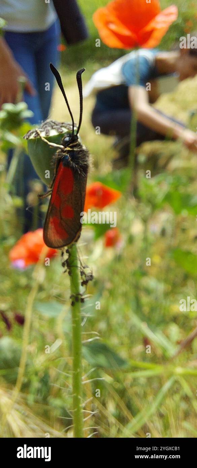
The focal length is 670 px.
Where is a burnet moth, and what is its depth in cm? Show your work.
Pixel: (67, 181)
Opposite edges: (61, 247), (79, 70)
Apparent size = √((79 − 61)² + (247 − 70)²) = 178 px
Physical size ≈ 2.7 cm
Distance from the camera = focal length × physical size ÷ apparent size = 670 × 2.7 ÷ 178 = 10.2 cm
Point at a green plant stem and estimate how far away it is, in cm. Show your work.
Pixel: (76, 345)
Opposite edges: (74, 243), (78, 437)
Apparent size = √((78 − 74)² + (437 − 243)²) = 194 px
Physical size ≈ 3.2 cm
Distance from the camera = focal length × physical size ÷ apparent size = 670 × 3.2 ÷ 194 = 11.1 cm
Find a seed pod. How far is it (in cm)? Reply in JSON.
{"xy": [44, 149], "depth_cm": 10.2}
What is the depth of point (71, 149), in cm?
10.1
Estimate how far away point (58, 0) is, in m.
0.137
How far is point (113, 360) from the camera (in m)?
0.150
